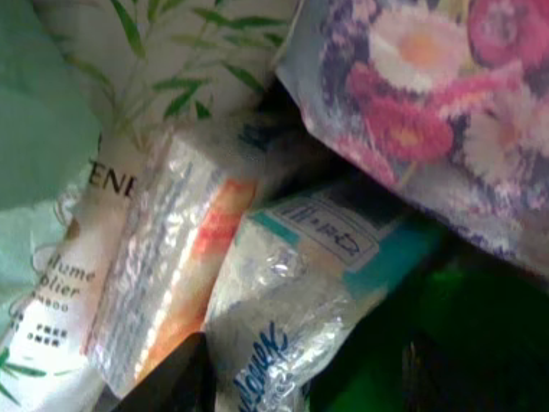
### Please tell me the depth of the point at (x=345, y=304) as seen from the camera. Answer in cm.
About 7.8 cm from the camera.

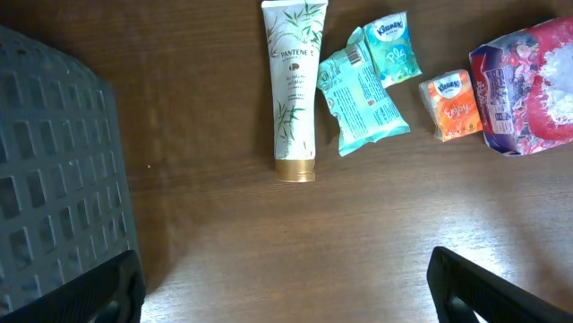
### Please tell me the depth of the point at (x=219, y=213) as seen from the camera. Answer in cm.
About 38.7 cm from the camera.

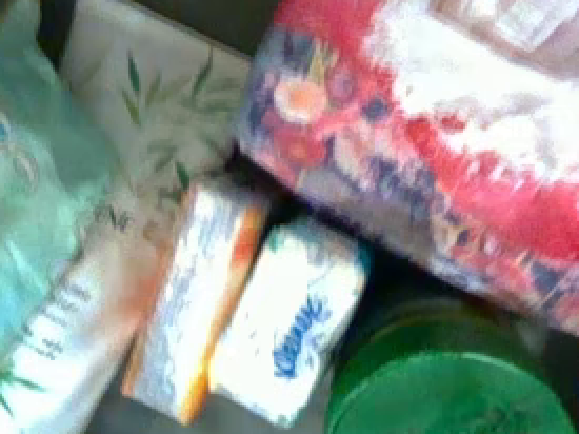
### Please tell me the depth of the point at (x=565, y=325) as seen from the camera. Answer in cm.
About 19.3 cm from the camera.

